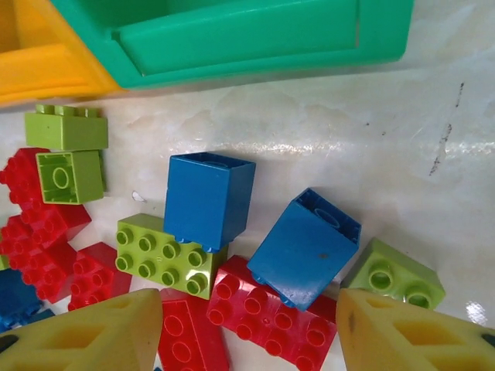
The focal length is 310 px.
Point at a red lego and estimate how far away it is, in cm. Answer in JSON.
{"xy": [246, 307], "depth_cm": 15.1}
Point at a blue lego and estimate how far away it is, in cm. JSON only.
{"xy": [313, 239], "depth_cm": 12.3}
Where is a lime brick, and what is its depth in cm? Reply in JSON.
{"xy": [151, 255], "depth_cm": 17.2}
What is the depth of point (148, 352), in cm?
8.2
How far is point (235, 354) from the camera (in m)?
0.184
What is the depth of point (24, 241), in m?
0.214
